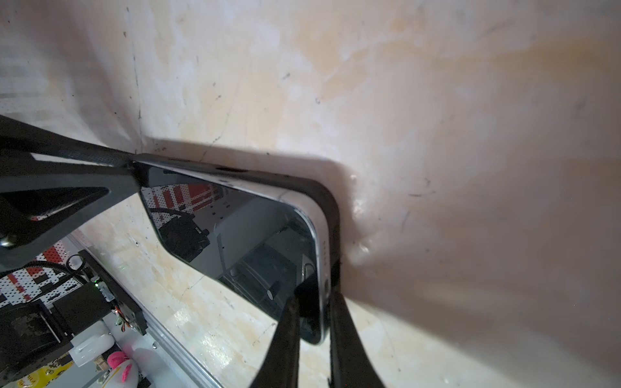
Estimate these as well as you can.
What's the camera's distance to the point at (342, 246)? Tell me briefly. 9.1 cm, roughly.
Guess how far the point at (519, 74) is from the lens. Tell me briefly. That's 4.7 cm.
What's the distance to the point at (68, 171) from the camera position? Tell me briefly. The depth is 11.4 cm.
